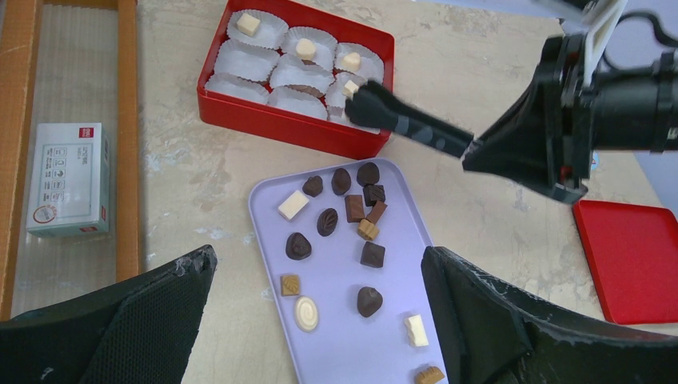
Input: Determine the length of the white carton seen at (69, 212).
Output: 11.3 centimetres
Input: quick check: the white carton seen at (69, 212) or the red box seen at (232, 112) closer to cam?
Output: the white carton
Input: Tell me how far into the scene the chocolate seen at (297, 247) sits, measured from the camera.
Output: 40.2 centimetres
